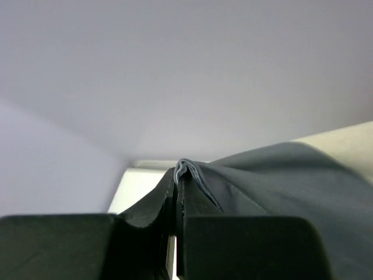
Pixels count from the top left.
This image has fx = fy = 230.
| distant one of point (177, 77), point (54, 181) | point (54, 181) |
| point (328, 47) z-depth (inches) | 7 |
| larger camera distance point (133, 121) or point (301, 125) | point (133, 121) |
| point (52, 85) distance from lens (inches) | 18 |
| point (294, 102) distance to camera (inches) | 10 |
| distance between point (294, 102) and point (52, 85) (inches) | 18 |
